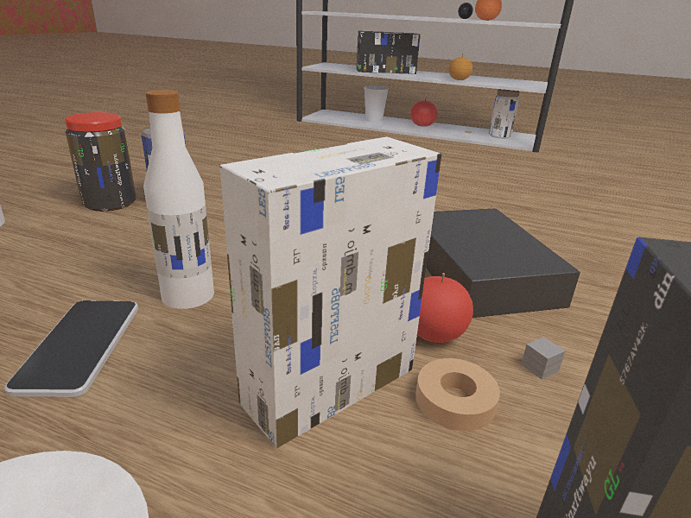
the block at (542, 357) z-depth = 46.1 centimeters
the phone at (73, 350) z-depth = 46.3 centimeters
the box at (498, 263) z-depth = 56.9 centimeters
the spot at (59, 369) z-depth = 43.9 centimeters
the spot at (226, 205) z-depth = 33.1 centimeters
